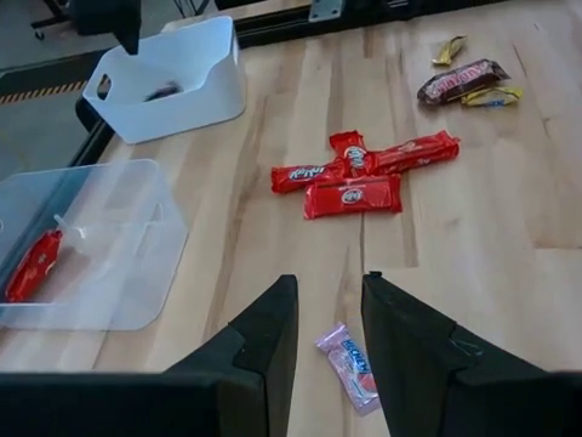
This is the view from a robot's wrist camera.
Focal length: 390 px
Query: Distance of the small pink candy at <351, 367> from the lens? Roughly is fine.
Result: Close to 27 cm.
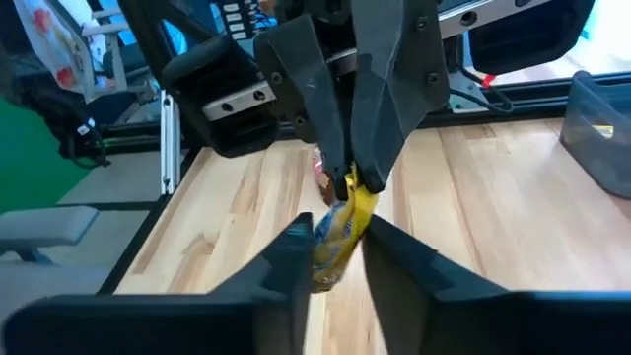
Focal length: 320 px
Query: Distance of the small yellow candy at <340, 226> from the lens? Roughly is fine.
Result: Close to 9 cm.
